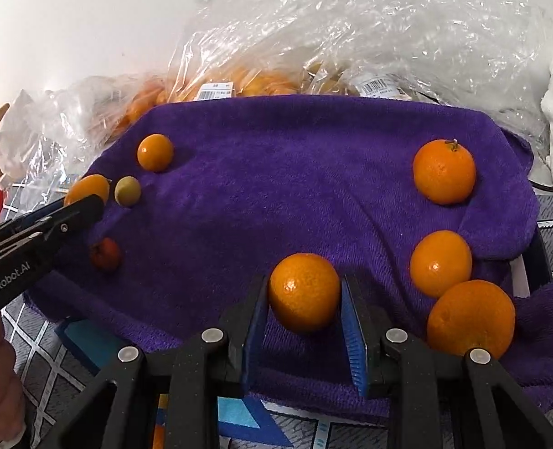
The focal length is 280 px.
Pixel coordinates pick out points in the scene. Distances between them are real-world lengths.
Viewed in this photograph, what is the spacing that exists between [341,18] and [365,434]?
13.98 inches

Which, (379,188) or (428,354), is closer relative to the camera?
(428,354)

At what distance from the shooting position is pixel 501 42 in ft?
0.58

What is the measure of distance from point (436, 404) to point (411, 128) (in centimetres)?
19.8

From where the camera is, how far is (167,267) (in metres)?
0.17

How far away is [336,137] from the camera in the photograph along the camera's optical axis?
21.7cm

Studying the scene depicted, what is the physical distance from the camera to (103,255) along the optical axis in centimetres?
16.2

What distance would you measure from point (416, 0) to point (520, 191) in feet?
0.74

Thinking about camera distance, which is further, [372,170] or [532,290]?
[372,170]

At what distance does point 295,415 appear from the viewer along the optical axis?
0.344 feet

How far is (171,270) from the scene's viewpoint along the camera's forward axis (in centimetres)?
16.5

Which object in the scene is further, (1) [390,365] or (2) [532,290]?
(2) [532,290]

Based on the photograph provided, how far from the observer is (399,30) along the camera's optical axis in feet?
0.71

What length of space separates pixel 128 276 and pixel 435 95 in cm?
28.1

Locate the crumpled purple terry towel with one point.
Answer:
(289, 183)

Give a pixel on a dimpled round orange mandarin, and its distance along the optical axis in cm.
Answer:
(304, 292), 10.4 cm

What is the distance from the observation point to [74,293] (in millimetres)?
126

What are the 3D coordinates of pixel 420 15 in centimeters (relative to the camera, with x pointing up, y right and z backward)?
(21.3, 14.0, -19.8)

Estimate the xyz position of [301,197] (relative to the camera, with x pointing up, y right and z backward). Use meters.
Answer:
(0.018, 0.016, -0.185)
